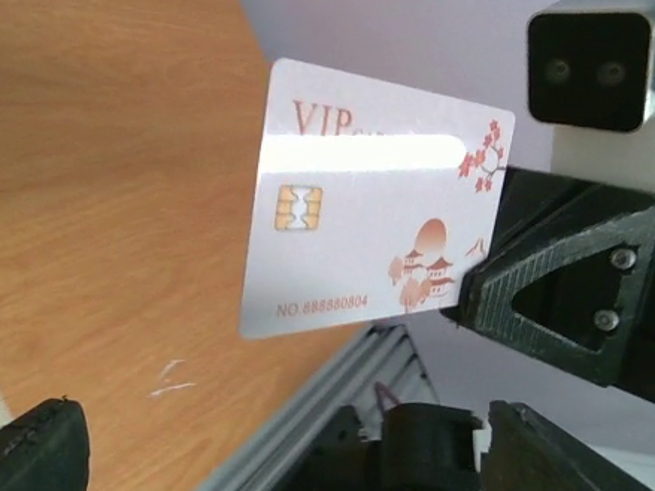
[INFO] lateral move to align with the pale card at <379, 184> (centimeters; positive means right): +2.0
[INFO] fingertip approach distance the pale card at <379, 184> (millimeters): 48
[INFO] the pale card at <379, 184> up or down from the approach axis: up
